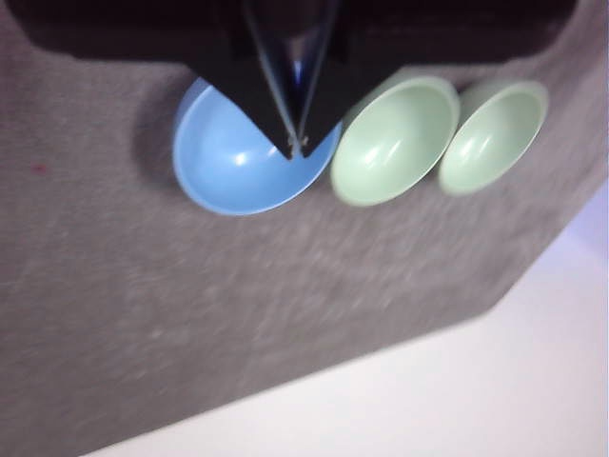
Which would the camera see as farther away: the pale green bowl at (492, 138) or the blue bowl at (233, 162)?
pale green bowl

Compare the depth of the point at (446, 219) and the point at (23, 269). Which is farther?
point at (446, 219)

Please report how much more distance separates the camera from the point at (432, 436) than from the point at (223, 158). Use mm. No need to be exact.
426

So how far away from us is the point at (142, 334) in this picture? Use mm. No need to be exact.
506

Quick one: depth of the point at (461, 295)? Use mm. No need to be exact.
911

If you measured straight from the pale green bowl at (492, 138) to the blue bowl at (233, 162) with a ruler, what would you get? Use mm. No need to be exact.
323

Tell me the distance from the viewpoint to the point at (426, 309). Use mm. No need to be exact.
874

